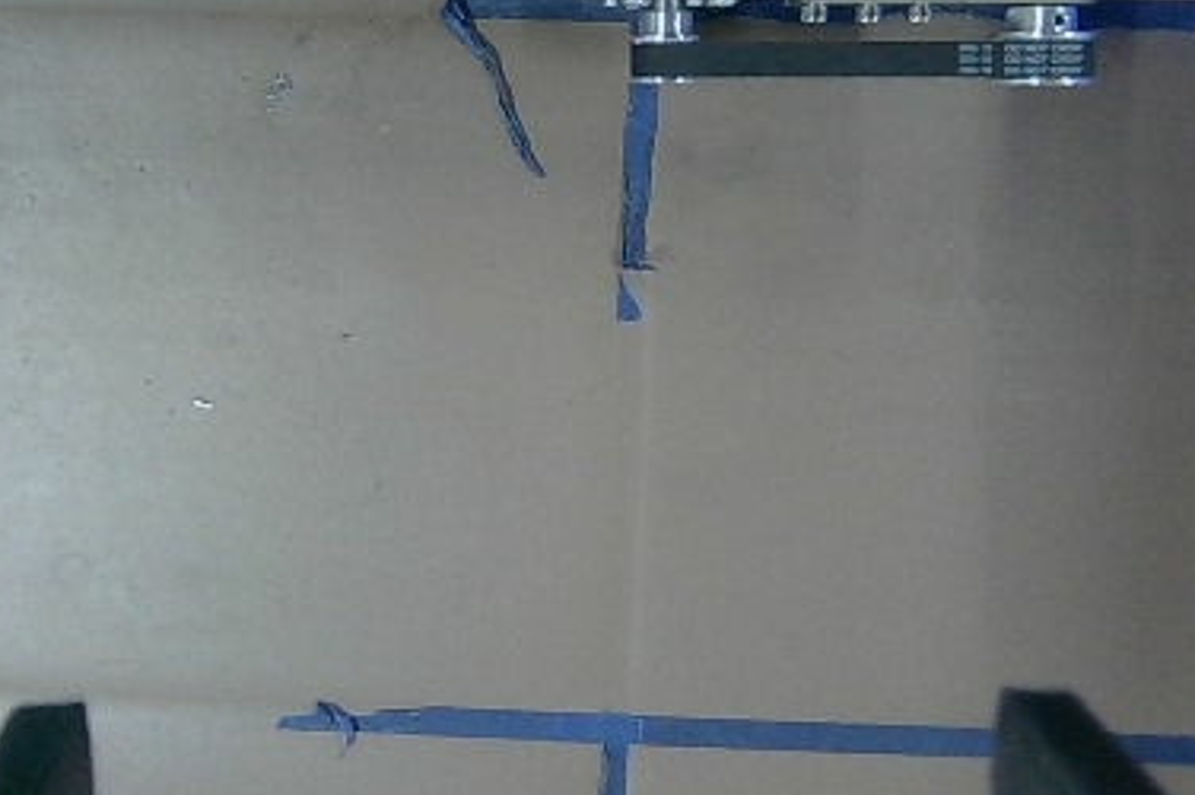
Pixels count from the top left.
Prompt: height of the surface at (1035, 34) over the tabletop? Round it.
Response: 7 centimeters

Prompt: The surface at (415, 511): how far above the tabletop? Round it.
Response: 0 centimeters

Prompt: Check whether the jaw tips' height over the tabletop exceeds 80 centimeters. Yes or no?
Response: No

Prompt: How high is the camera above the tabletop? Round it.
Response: 48 centimeters

